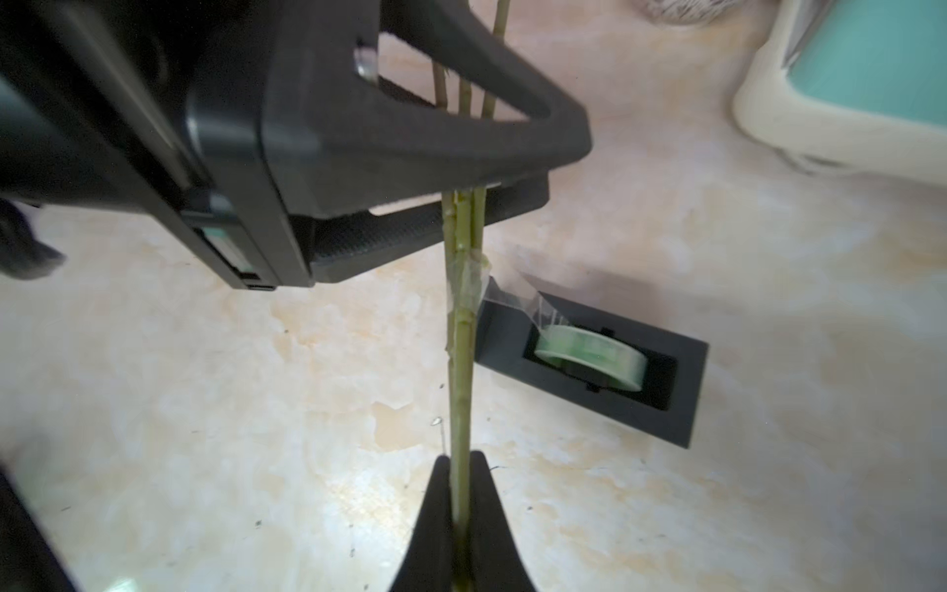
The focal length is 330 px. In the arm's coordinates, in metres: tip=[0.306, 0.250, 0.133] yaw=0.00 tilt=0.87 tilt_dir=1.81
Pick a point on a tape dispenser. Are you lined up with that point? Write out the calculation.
Tape dispenser: at (683, 389)
Spot straight below the gripper: (515, 447)
Error right in the picture ≈ 0.080 m
Error up in the picture ≈ 0.026 m
Picture right, in the arm's axes = (cos(yaw), sin(yaw)) = (cos(0.00), sin(0.00)) = (1.000, 0.000)
Picture up, in the arm's axes = (-sin(yaw), cos(yaw)) = (0.000, 1.000)
Move = error right · picture right + error up · picture up = 0.080 · (1.000, 0.000) + 0.026 · (0.000, 1.000) = (0.080, 0.026) m
Goal = tip + move = (0.306, 0.250) + (0.080, 0.026) = (0.386, 0.276) m
Length of the move = √(0.080² + 0.026²) = 0.084 m
Lined up (within 0.02 m)? 0.084 ≥ 0.02, so no
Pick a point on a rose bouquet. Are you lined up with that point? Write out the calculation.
Rose bouquet: at (460, 369)
Spot straight below the gripper: (515, 447)
Error right in the picture ≈ 0.007 m, after correcting for the viewing angle (in raw pixels, the point is left of the landing spot)
Error up in the picture ≈ 0.024 m
Picture right, in the arm's axes = (cos(yaw), sin(yaw)) = (cos(0.00), sin(0.00)) = (1.000, 0.000)
Picture up, in the arm's axes = (-sin(yaw), cos(yaw)) = (0.000, 1.000)
Move = error right · picture right + error up · picture up = 0.007 · (1.000, 0.000) + 0.024 · (0.000, 1.000) = (0.007, 0.024) m
Goal = tip + move = (0.306, 0.250) + (0.007, 0.024) = (0.313, 0.274) m
Length of the move = √(0.007² + 0.024²) = 0.025 m
Lined up (within 0.02 m)? 0.025 ≥ 0.02, so no
